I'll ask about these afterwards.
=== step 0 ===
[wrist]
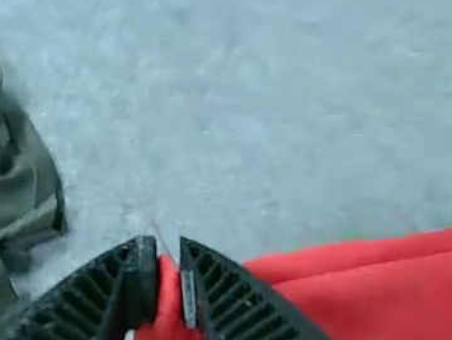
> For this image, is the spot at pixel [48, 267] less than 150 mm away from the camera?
no
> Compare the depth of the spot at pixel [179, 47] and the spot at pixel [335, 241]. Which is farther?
The spot at pixel [179, 47] is further away.
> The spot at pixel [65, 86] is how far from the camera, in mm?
The camera is 425 mm from the spot at pixel [65, 86].
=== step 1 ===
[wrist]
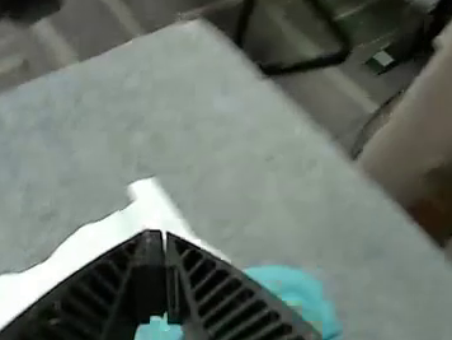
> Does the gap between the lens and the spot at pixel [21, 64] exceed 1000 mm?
yes
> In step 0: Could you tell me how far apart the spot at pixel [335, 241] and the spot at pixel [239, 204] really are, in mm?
Roughly 65 mm.
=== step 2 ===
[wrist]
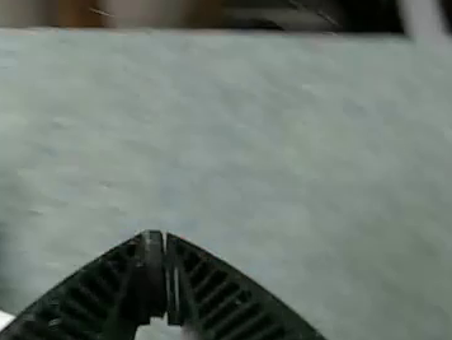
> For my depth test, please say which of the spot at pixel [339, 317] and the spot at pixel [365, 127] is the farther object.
It would be the spot at pixel [365, 127].
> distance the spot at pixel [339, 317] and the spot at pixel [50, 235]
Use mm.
214 mm or so.
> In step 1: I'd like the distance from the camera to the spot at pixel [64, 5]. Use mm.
Looks like 1650 mm.
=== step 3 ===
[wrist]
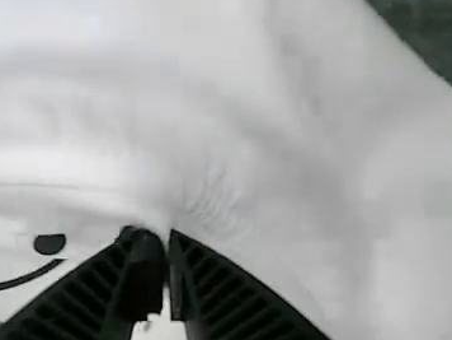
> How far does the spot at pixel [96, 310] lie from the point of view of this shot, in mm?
Somewhere near 101 mm.
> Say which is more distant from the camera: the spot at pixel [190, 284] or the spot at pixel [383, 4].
The spot at pixel [383, 4] is the farther one.
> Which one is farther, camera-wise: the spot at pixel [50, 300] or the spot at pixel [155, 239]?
My answer is the spot at pixel [155, 239].
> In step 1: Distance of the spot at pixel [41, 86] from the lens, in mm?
558 mm from the camera.
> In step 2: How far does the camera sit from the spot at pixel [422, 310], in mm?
About 404 mm from the camera.
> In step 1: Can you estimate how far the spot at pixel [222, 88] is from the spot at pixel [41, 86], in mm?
roughly 185 mm
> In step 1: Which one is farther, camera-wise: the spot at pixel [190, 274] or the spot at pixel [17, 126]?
The spot at pixel [17, 126] is further away.
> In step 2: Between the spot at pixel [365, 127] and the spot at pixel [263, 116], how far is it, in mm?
My estimate is 82 mm.
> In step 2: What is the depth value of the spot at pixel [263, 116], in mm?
About 483 mm.
